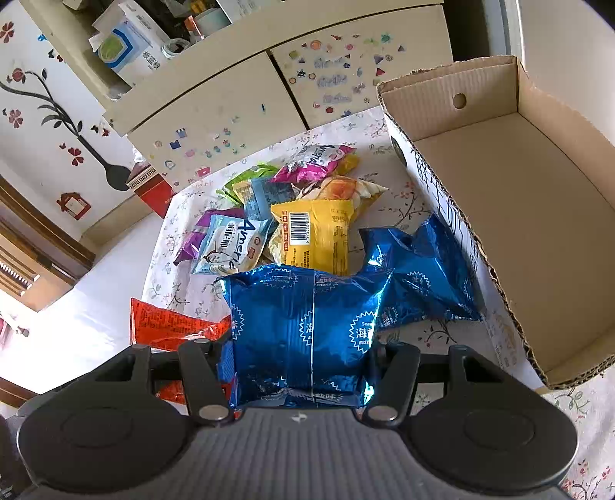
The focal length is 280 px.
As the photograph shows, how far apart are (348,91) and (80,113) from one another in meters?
0.952

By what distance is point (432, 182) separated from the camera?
188 mm

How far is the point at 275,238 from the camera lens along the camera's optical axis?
0.825 ft

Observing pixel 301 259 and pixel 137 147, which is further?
pixel 137 147

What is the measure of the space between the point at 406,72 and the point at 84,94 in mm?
986

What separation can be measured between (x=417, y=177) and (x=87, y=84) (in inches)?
19.35

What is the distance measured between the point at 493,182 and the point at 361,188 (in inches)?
5.26

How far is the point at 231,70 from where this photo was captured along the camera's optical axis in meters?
0.323

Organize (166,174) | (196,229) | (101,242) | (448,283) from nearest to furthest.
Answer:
1. (448,283)
2. (196,229)
3. (166,174)
4. (101,242)

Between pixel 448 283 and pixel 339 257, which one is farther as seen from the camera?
pixel 339 257

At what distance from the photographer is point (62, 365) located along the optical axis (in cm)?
92.3

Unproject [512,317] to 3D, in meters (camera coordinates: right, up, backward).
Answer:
(0.113, -0.029, -0.118)

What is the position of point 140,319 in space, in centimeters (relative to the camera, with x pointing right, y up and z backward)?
(-12.8, -4.6, -20.3)

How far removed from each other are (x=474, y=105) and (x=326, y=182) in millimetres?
204

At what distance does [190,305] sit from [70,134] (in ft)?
3.303

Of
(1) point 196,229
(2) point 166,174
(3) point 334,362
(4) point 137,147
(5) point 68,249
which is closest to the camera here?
(3) point 334,362

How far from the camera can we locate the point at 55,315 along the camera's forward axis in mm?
1187

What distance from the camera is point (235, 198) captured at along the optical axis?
0.358 m

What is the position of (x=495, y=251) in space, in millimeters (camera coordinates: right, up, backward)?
(159, 9, -191)

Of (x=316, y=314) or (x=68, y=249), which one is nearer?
(x=316, y=314)

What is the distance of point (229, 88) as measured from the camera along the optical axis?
34.4 centimetres

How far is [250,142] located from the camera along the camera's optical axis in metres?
0.423

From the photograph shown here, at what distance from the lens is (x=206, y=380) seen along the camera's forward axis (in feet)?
0.226
